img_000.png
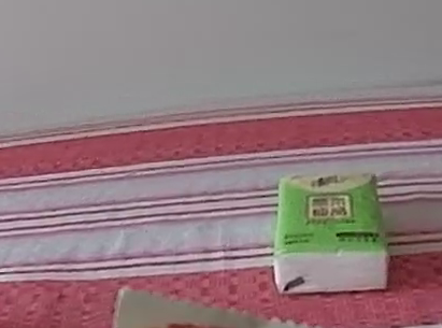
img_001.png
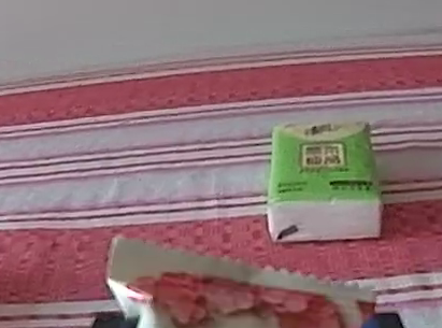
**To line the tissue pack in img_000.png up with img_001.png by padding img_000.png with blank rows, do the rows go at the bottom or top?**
Bottom

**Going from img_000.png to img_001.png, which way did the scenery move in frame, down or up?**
Up

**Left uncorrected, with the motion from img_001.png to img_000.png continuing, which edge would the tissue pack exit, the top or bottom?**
Bottom

